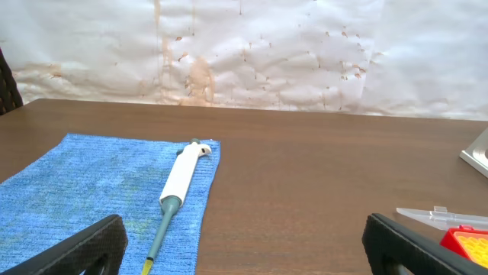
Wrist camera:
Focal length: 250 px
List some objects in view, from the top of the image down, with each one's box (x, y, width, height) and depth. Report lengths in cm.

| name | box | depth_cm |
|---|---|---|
| silver metal bracket | [460, 129, 28, 48] | 43.5 |
| blue cloth | [0, 134, 220, 140] | 35.7 |
| white pipette | [142, 139, 69, 136] | 31.2 |
| red pipette tip box | [440, 225, 48, 43] | 22.6 |

